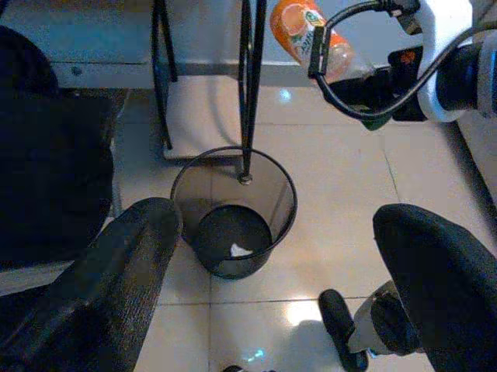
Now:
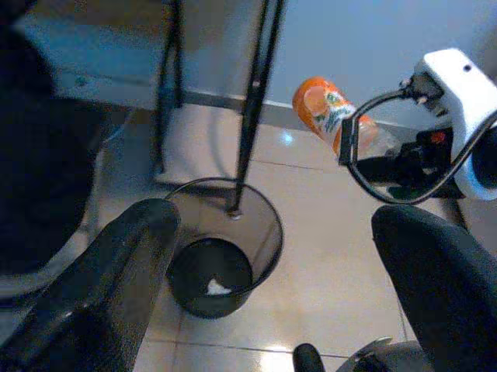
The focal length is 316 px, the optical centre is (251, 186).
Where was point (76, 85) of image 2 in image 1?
[72, 74]
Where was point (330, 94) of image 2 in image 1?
moved
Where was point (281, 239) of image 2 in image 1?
[294, 197]
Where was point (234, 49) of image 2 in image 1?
[222, 12]
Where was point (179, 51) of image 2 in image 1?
[167, 23]
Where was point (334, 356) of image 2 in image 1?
[355, 297]
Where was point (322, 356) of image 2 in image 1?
[345, 298]
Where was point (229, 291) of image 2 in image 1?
[251, 252]
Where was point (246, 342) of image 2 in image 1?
[273, 295]
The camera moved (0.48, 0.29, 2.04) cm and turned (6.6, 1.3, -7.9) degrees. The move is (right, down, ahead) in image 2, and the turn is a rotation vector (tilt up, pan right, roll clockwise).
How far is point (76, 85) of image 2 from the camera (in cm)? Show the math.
Same point in image 1: (72, 74)
Lens distortion: small
With the camera's turn undone = (72, 74) rotated by (-6.6, -1.3, 7.9) degrees = (84, 89)
Disparity in x = 84 − 76 = 8 px, too small to triangulate
Depth ≈ 64.9 cm
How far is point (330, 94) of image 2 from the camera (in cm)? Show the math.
Same point in image 1: it moved, so can't triangulate
Depth ≈ 33.9 cm
